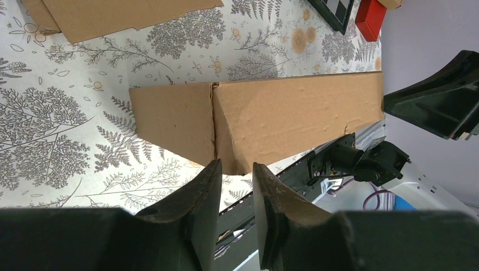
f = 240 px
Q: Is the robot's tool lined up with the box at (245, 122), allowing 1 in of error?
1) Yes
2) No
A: 1
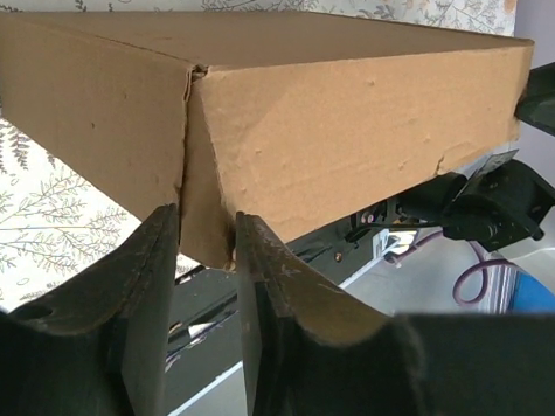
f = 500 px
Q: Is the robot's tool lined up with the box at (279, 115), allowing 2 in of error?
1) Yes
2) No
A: 1
